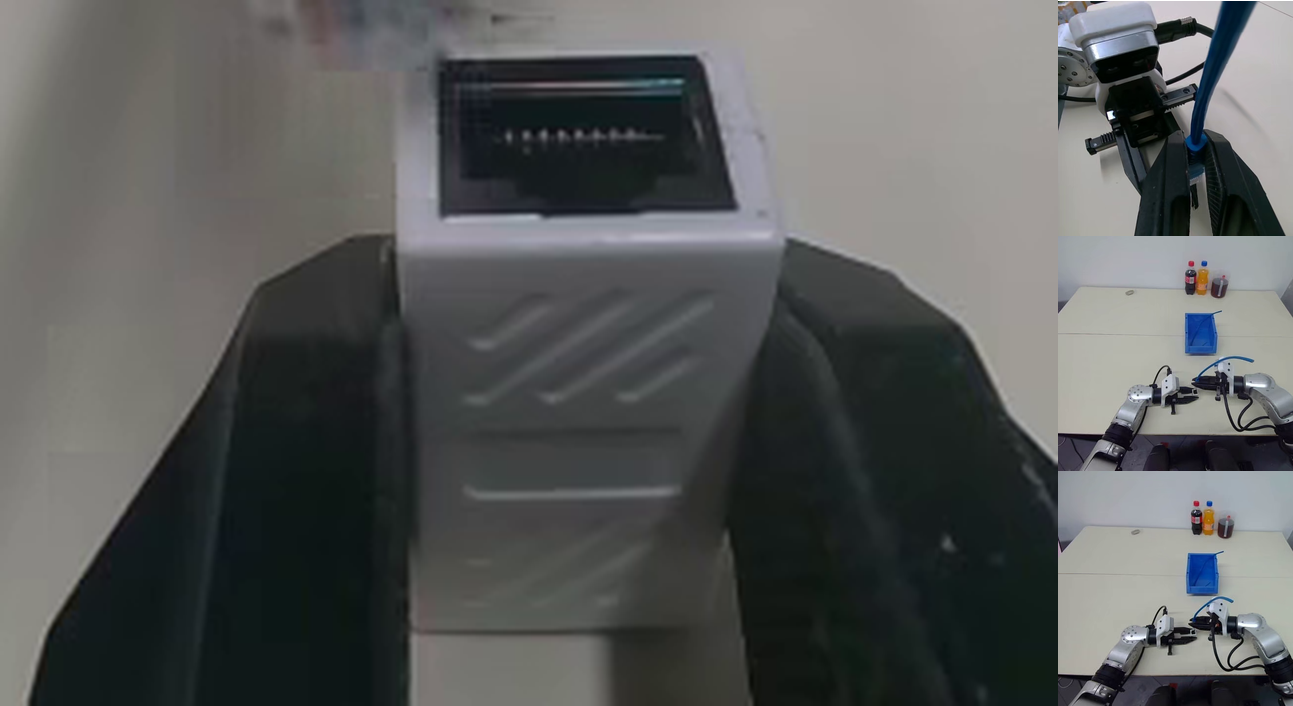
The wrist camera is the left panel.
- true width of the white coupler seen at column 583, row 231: 0.7 inches
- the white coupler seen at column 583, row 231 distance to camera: 3.1 inches
